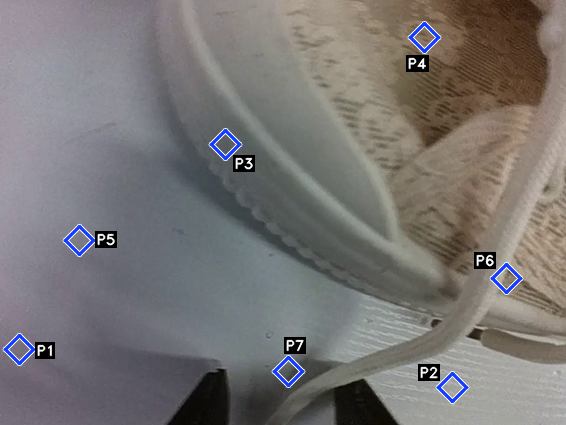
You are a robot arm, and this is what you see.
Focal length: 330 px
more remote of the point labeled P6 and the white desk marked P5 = The white desk marked P5.
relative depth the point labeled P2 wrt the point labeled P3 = 3.2 centimeters.
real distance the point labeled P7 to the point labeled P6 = 7.2 centimeters.
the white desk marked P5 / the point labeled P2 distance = 13.8 centimeters.
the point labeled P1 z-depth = 10.3 centimeters.
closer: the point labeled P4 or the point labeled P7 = The point labeled P4.
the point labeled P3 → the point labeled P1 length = 13.0 centimeters.
